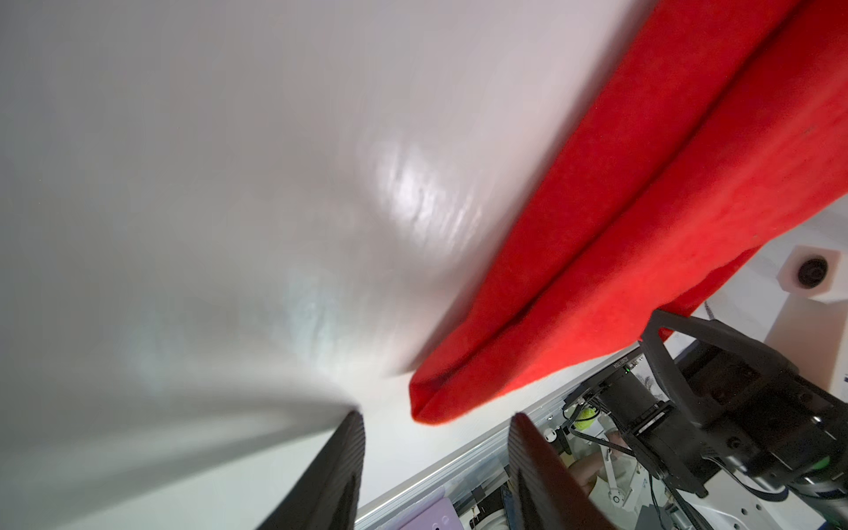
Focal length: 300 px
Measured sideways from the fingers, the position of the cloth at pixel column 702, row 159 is 0.054 meters to the right.
